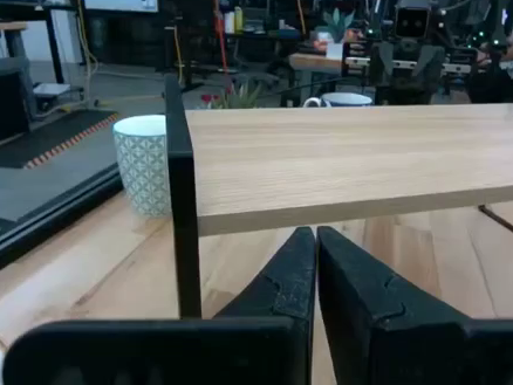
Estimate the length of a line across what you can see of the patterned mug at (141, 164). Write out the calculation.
Physical size ≈ 12.6 cm
Edge pixels: (138, 116), (145, 218)
Size in pixels = √((145 − 138)² + (218 − 116)²) = 102 px
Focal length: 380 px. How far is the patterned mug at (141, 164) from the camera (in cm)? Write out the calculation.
Depth = focal length × physical size ÷ size in pixels = 380 × 12.6 ÷ 102 = 46.9 cm
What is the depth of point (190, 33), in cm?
391.8
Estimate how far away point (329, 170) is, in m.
0.24
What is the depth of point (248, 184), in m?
0.22
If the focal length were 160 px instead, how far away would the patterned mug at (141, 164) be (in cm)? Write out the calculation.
Depth = focal length × physical size ÷ size in pixels = 160 × 12.6 ÷ 102 = 19.8 cm
